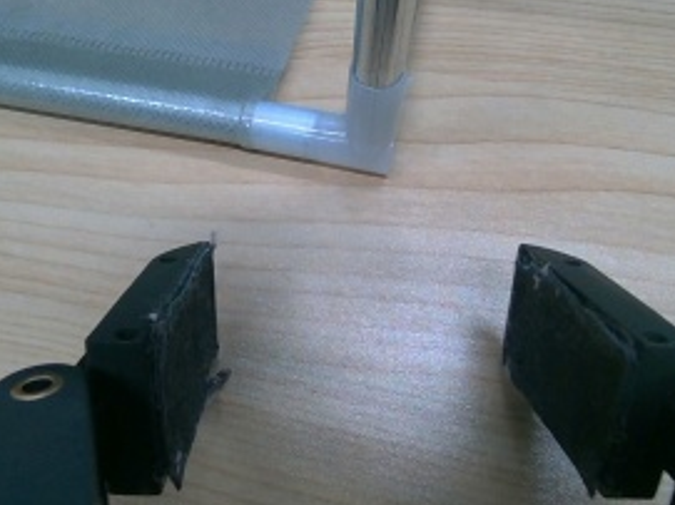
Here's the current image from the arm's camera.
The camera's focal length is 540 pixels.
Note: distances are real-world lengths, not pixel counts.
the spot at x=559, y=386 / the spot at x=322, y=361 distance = 4.6 centimeters
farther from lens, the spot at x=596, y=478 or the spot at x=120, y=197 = the spot at x=120, y=197
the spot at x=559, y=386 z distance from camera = 8.0 centimeters
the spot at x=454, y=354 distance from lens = 11.1 centimeters
